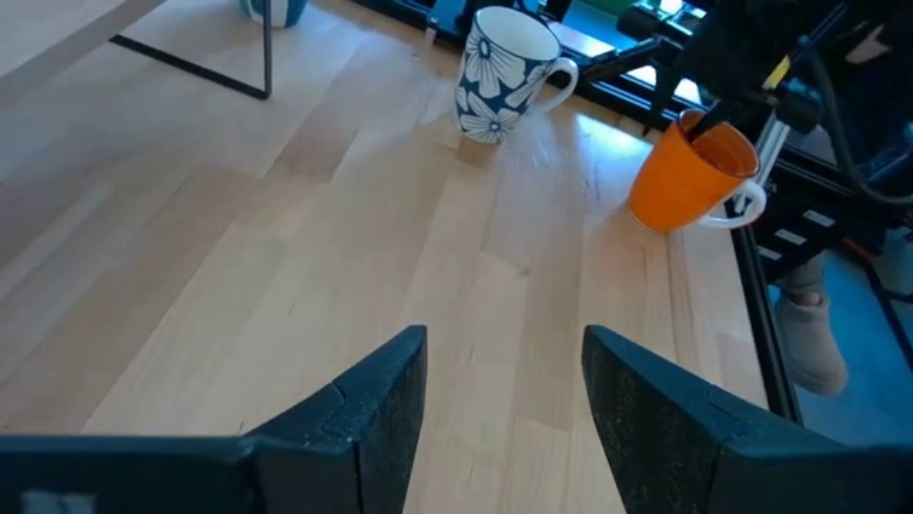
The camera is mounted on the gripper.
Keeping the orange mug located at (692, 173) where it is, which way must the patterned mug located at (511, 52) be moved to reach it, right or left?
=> right
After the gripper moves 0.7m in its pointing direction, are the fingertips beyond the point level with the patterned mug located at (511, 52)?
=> yes
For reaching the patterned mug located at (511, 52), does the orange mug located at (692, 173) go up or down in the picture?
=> up
